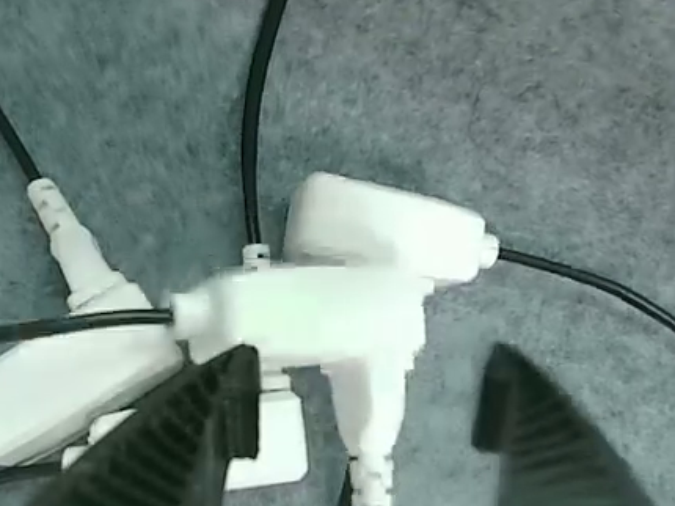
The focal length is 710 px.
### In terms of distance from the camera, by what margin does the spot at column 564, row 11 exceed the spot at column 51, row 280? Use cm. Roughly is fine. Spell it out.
four centimetres

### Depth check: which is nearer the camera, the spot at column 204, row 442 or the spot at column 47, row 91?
the spot at column 204, row 442

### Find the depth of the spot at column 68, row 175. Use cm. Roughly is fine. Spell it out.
twenty-two centimetres

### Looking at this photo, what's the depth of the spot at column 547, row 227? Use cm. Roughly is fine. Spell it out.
twenty-four centimetres

